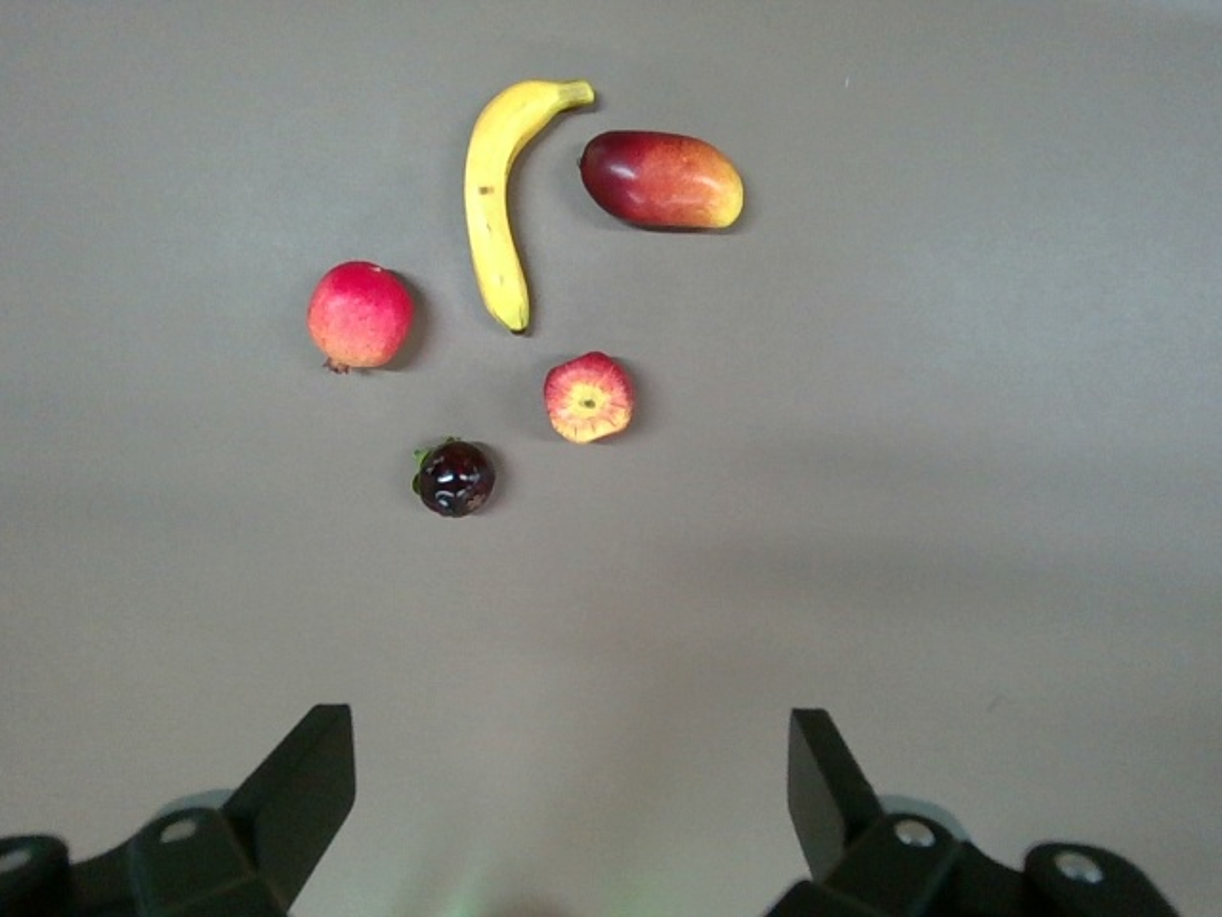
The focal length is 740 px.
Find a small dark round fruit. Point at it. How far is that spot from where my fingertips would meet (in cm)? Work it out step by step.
Where the fingertips would meet: at (570, 746), depth: about 16.4 cm
Small dark round fruit: at (455, 476), depth: about 57.3 cm
Ahead = object depth - fingertip depth = 57.3 - 16.4 = 40.9 cm
Right of the fingertips: about -11.5 cm
Down from the fingertips: about -5.5 cm
Distance = sqrt(ahead^2 + right^2 + down^2) = sqrt(40.9^2 + (-11.5)^2 + (-5.5)^2) = 42.8 cm
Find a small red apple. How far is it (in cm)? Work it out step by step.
Location: (587, 390)
Edges: (549, 410), (630, 383)
Size in pixels = sqrt((630 - 549)^2 + (410 - 383)^2) = 85 px
Real size: about 6.3 cm
Depth = focal length * real size / size in pixels = 740 * 6.3 / 85 = 54.8 cm
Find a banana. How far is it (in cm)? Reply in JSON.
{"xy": [520, 113], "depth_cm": 54.3}
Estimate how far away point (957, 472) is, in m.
0.61
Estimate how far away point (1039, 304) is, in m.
0.58
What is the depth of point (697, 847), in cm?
67.4
